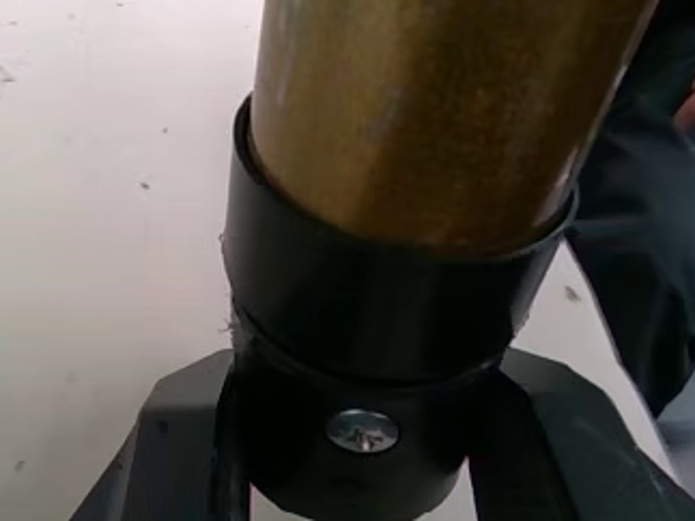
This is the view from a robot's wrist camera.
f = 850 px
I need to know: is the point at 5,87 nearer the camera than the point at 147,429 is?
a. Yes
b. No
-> b.
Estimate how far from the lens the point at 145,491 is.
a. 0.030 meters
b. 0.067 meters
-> b.
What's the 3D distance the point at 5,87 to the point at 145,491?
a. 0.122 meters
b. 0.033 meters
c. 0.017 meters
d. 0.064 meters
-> a.
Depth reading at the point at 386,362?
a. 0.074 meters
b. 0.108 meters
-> a.
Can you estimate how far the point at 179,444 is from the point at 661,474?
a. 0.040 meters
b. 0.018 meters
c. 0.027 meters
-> a.
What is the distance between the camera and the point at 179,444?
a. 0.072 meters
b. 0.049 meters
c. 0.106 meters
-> a.
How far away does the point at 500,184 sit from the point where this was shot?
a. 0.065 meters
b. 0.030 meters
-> a.
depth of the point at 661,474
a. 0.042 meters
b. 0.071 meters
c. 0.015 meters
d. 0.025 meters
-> b.
